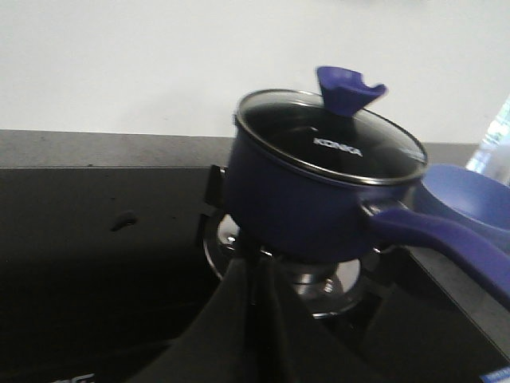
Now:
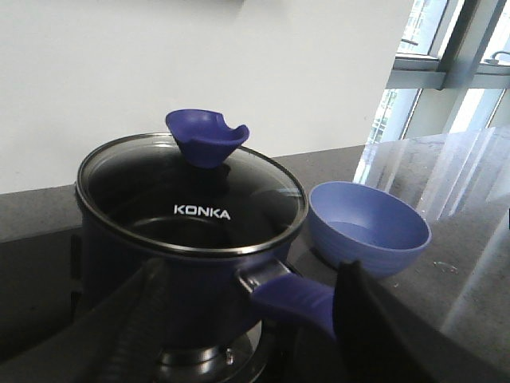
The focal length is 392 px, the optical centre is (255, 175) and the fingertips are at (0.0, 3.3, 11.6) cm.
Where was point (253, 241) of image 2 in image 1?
[378, 176]
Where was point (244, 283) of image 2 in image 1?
[365, 209]
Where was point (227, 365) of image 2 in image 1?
[325, 291]
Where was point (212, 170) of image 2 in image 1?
[347, 119]
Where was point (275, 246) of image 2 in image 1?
[396, 185]
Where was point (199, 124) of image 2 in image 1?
[341, 79]
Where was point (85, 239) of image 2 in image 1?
[234, 159]
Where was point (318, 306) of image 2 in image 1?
[437, 225]
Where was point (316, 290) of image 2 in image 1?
[434, 218]
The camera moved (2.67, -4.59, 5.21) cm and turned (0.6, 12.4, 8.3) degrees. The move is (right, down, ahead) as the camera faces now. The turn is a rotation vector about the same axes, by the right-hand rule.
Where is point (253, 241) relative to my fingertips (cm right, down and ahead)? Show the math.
Match in image 1: (378, 176)
Lens distortion: small
With the camera's turn undone = (378, 176) rotated by (-0.6, -12.4, -8.3) degrees = (289, 169)
Parallax in y = 169 − 241 = -72 px
Pixels from centre = 169 − 175 = -6 px
Depth = (focal length × move down − pixels from centre × move ahead) ÷ parallax = (392 × (-4.59) − (-6) × 5.21) ÷ (-72) = (-1799.28 − (-31.26)) ÷ (-72) = -1768.02 ÷ (-72) = 24.6 cm
Right of the camera = (x − centre x) × depth ÷ focal length = (253 − 255) × 24.6 ÷ 392 = -0.1 cm
Down from the camera = (y − centre y) × depth ÷ focal length = (241 − 175) × 24.6 ÷ 392 = 4.1 cm
From the fingertips = (right, down, depth) − fingertips = (-0.1, 4.1, 24.6) − (0.0, 3.3, 11.6) = (-0.1, 0.8, 13.0) cm
Is that point where the fingertips would close? no
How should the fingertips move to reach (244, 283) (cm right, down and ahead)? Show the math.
Match in image 1: (365, 209)
Lens distortion: small
With the camera's turn undone = (365, 209) rotated by (-0.6, -12.4, -8.3) degrees = (282, 202)
Parallax in y = 202 − 283 = -81 px
Pixels from centre = 202 − 175 = 27 px
Depth = (focal length × move down − pixels from centre × move ahead) ÷ parallax = (392 × (-4.59) − 27 × 5.21) ÷ (-81) = (-1799.28 − 140.67) ÷ (-81) = -1939.95 ÷ (-81) = 23.9 cm
Right of the camera = (x − centre x) × depth ÷ focal length = (244 − 255) × 23.9 ÷ 392 = -0.7 cm
Down from the camera = (y − centre y) × depth ÷ focal length = (283 − 175) × 23.9 ÷ 392 = 6.6 cm
From the fingertips = (right, down, depth) − fingertips = (-0.7, 6.6, 23.9) − (0.0, 3.3, 11.6) = (-0.7, 3.3, 12.3) cm
Is that point where the fingertips would close? no
